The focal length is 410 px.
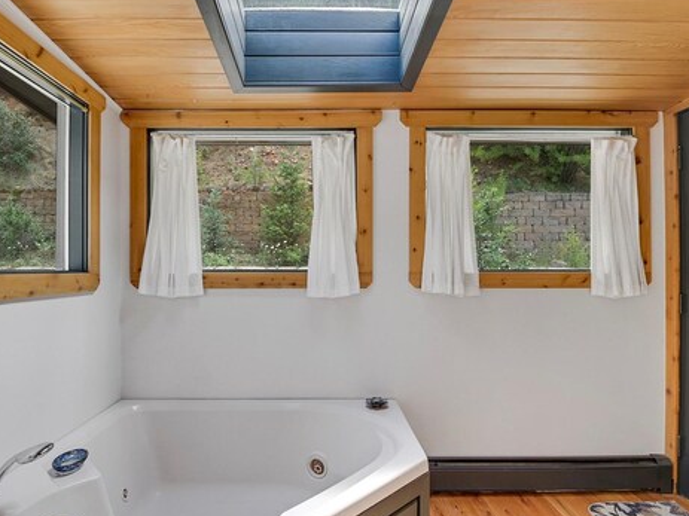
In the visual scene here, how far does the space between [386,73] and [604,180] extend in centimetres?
132

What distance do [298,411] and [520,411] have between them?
1.20 meters

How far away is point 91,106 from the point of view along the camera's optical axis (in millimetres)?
1878

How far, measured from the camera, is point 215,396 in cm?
217

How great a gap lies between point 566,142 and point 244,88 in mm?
1767

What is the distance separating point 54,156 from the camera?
1.74 metres

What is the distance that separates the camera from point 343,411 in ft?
6.64

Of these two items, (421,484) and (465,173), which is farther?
(465,173)

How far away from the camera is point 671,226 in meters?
2.31

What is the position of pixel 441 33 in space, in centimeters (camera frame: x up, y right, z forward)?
(81, 34, 153)

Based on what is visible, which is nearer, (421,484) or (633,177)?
(421,484)

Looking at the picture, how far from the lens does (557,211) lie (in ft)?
7.80

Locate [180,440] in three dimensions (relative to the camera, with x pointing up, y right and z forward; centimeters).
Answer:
(-93, -83, 202)

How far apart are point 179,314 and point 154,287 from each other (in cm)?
20

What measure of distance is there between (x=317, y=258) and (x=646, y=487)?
6.90 ft

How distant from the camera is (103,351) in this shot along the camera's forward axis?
1.95m

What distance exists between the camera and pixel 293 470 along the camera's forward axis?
6.60 ft

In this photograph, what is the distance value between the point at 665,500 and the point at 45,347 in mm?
3000

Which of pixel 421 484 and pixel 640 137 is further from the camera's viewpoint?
pixel 640 137

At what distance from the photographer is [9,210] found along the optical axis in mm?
1463

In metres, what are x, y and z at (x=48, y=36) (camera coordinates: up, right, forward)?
(0.83, -1.12, 1.52)
